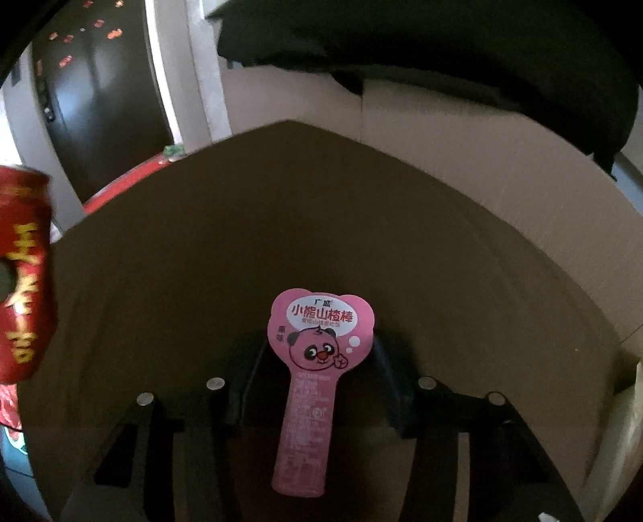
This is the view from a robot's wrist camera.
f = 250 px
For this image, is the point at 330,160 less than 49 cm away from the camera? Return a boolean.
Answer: true
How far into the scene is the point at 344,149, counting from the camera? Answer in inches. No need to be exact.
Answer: 11 in
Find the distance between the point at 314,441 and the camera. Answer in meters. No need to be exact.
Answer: 0.08 m
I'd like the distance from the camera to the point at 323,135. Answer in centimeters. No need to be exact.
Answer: 31 cm
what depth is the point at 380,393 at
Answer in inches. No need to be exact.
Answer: 4 in
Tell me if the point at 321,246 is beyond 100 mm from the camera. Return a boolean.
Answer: true
